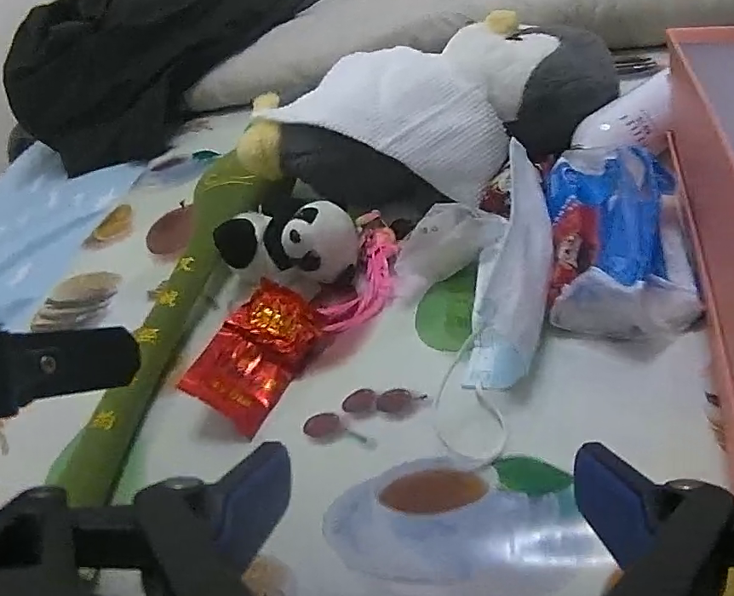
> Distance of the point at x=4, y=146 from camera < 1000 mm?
No
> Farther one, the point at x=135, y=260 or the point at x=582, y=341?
The point at x=135, y=260
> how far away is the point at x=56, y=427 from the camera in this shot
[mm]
About 413 mm
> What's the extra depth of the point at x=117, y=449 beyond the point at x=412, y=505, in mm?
About 66 mm
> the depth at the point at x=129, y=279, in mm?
About 552 mm
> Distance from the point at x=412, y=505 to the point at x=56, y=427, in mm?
About 275 mm
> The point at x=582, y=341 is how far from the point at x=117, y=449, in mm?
About 286 mm
